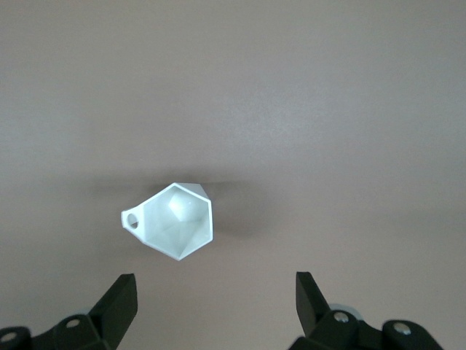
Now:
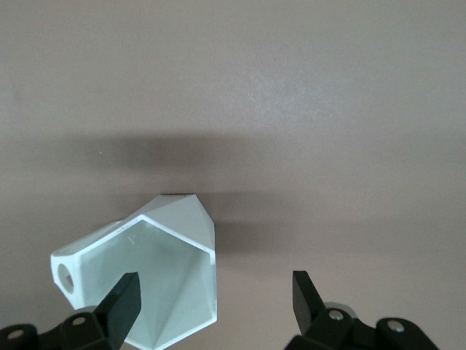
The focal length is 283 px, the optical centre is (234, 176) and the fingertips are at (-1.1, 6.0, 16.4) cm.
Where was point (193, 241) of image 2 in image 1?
[204, 199]
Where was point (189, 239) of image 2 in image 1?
[202, 197]
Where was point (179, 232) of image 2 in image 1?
[196, 193]
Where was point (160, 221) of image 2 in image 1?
[185, 187]
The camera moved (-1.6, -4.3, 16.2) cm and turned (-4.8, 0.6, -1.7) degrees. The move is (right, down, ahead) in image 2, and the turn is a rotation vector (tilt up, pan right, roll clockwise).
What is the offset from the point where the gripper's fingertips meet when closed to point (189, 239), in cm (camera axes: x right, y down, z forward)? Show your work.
Match in image 1: (202, 197)
Lens distortion: small
Without the rotation = (202, 197) rotated by (4.8, -0.6, 1.7) degrees = (199, 172)
Disparity in y = 172 - 239 = -67 px
Pixels from centre = 172 - 176 = -4 px
Depth = (focal length · move down - pixels from centre · move ahead) / disparity = (283 · (-4.3) - (-4) · 16.2) / (-67) = (-1216.9 - (-64.8)) / (-67) = -1152.1 / (-67) = 17.2 cm
Right of the camera = (x - centre x) · depth / focal length = (189 - 234) · 17.2 / 283 = -2.7 cm
Down from the camera = (y - centre y) · depth / focal length = (239 - 176) · 17.2 / 283 = 3.8 cm
Offset = (right, down, depth) - fingertips = (-2.7, 3.8, 17.2) - (-1.1, 6.0, 16.4) = (-1.6, -2.2, 0.8) cm
If I closed now, would that point be between the fingertips? no
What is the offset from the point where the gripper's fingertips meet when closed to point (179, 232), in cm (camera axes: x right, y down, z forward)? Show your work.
Match in image 1: (196, 193)
Lens distortion: small
Without the rotation = (196, 193) rotated by (4.8, -0.6, 1.7) degrees = (193, 168)
Disparity in y = 168 - 232 = -64 px
Pixels from centre = 168 - 176 = -8 px
Depth = (focal length · move down - pixels from centre · move ahead) / disparity = (283 · (-4.3) - (-8) · 16.2) / (-64) = (-1216.9 - (-129.6)) / (-64) = -1087.3 / (-64) = 17.0 cm
Right of the camera = (x - centre x) · depth / focal length = (179 - 234) · 17.0 / 283 = -3.3 cm
Down from the camera = (y - centre y) · depth / focal length = (232 - 176) · 17.0 / 283 = 3.4 cm
Offset = (right, down, depth) - fingertips = (-3.3, 3.4, 17.0) - (-1.1, 6.0, 16.4) = (-2.2, -2.6, 0.6) cm
If I closed now, would that point be between the fingertips? no
